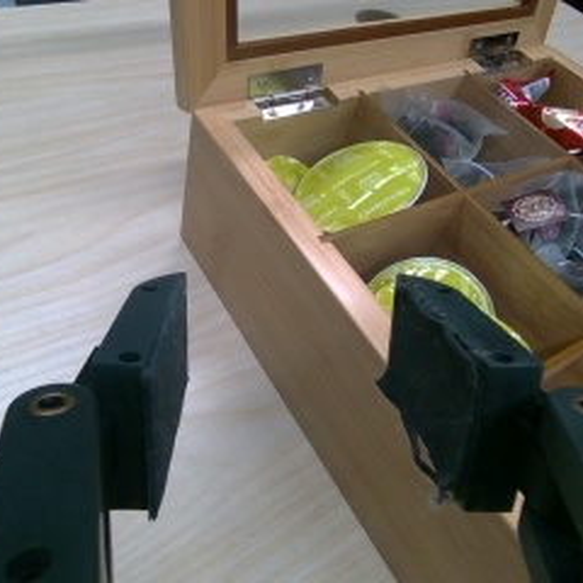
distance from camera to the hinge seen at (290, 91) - 9 inches
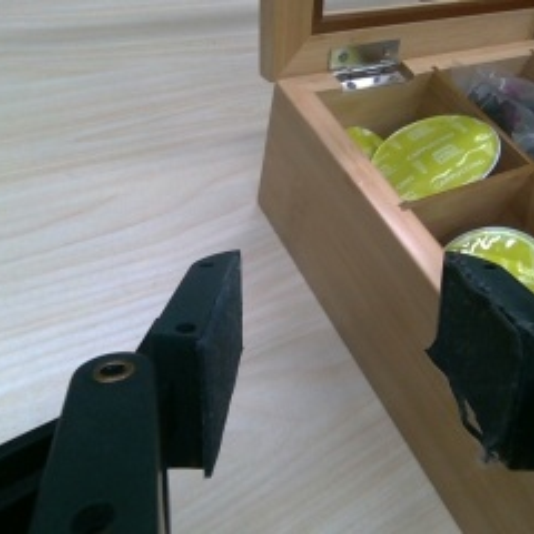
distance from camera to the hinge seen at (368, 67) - 9 inches
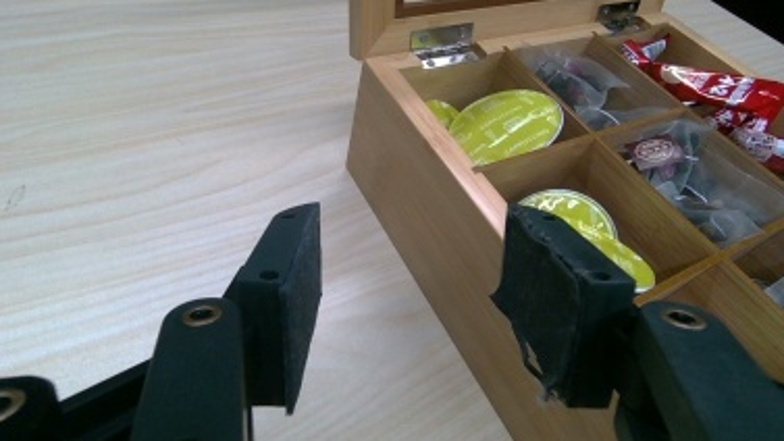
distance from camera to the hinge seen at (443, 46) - 9 inches
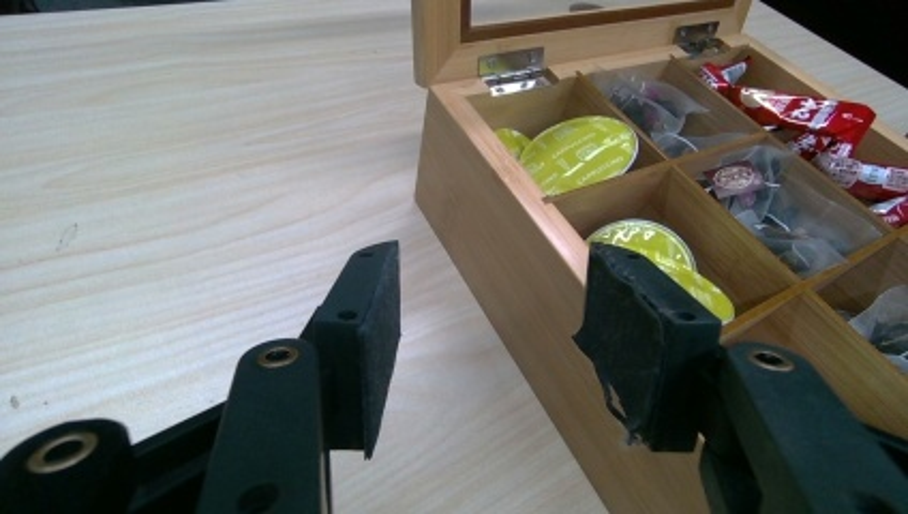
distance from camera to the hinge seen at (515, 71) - 9 inches
